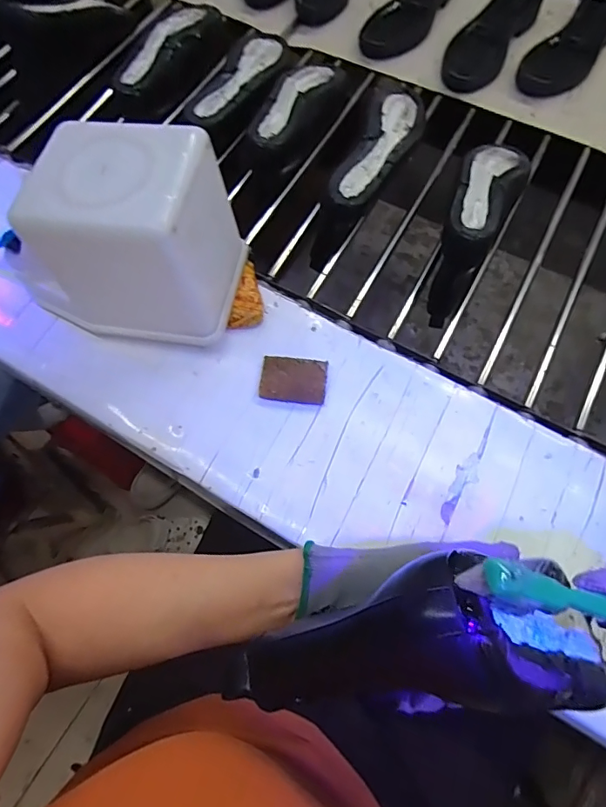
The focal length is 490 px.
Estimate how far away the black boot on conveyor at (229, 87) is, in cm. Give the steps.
Opposite edges: (280, 38), (205, 131)
True span ≈ 17.5 cm
Apparent span = √((280 - 205)² + (131 - 38)²) = 119 px
Depth = focal length × true span / apparent span = 490 × 17.5 / 119 = 72.1 cm
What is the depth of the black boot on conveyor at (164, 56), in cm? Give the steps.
Opposite edges: (216, 9), (119, 116)
True span ≈ 22.3 cm
Apparent span = √((216 - 119)² + (116 - 9)²) = 144 px
Depth = focal length × true span / apparent span = 490 × 22.3 / 144 = 75.9 cm
